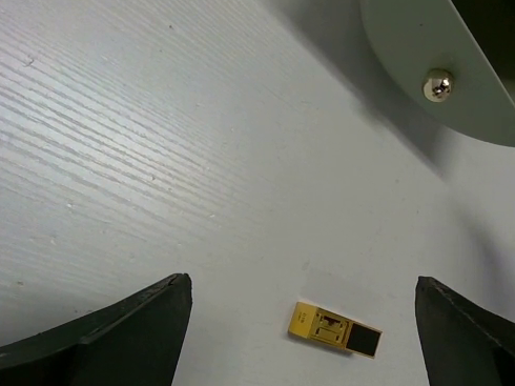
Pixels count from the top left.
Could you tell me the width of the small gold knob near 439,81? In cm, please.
roughly 2.0cm
